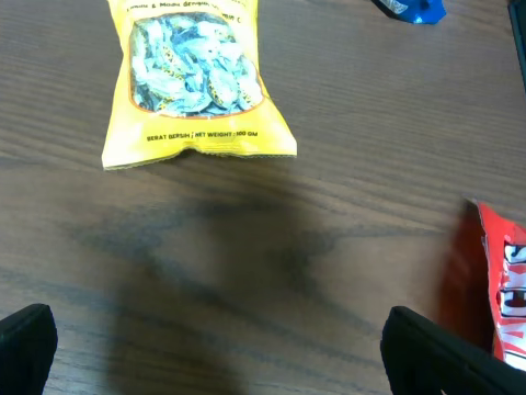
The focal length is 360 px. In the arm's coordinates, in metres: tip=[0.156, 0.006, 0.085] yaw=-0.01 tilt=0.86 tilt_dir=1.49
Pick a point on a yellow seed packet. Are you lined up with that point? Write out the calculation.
Yellow seed packet: at (193, 102)
Going straight down, the gripper lands at: (199, 337)
Gap right in the picture ≈ -0.007 m
Gap up in the picture ≈ 0.124 m
Picture right, in the arm's axes = (cos(yaw), sin(yaw)) = (cos(-0.01), sin(-0.01)) = (1.000, -0.010)
Picture up, in the arm's axes = (-sin(yaw), cos(yaw)) = (0.010, 1.000)
Move = gap right × picture right + gap up × picture up = -0.007 × (1.000, -0.010) + 0.124 × (0.010, 1.000) = (-0.006, 0.124) m
Goal = tip + move = (0.156, 0.006) + (-0.006, 0.124) = (0.150, 0.130) m
Distance to move = √((-0.006)² + 0.124²) = 0.124 m
Lined up (within 0.02 m)? 0.124 ≥ 0.02, so no
